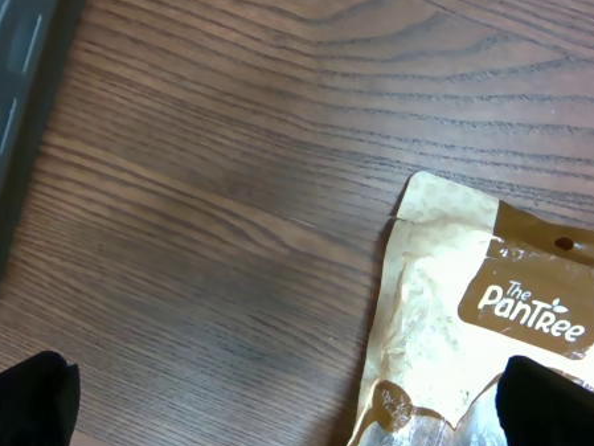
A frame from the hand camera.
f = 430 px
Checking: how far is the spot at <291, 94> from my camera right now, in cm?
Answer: 22.3 centimeters
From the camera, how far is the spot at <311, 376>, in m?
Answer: 0.240 meters
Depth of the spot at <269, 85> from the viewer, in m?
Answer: 0.223 meters
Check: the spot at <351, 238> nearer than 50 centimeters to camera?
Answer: yes
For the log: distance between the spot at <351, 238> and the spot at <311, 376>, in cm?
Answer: 8.1 centimeters
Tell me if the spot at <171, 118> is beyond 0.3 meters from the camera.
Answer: no
